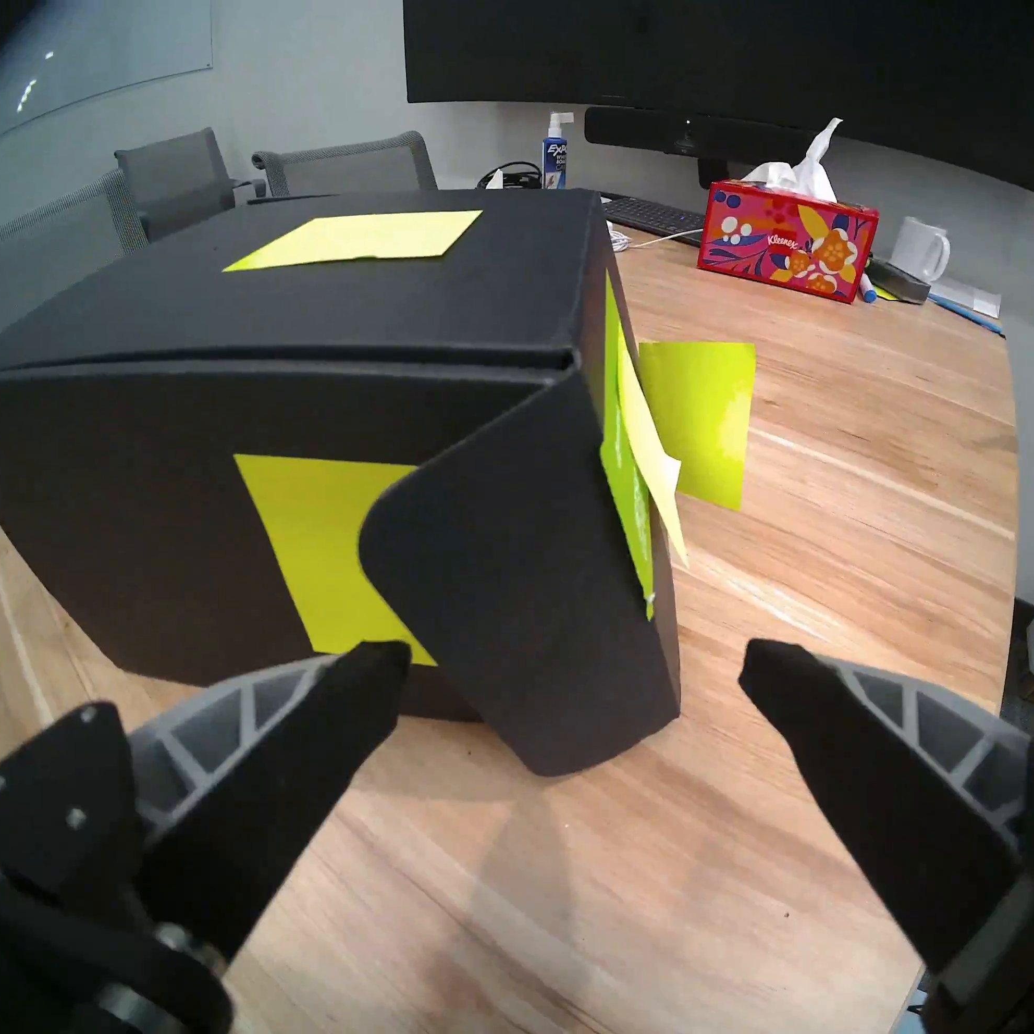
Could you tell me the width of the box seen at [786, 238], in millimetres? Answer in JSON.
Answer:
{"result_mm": 120}
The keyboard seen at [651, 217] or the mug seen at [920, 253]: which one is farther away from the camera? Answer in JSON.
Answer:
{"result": "keyboard"}
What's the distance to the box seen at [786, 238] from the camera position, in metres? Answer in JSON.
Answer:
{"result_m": 0.645}
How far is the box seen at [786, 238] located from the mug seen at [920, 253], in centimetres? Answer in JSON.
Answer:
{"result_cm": 33.1}
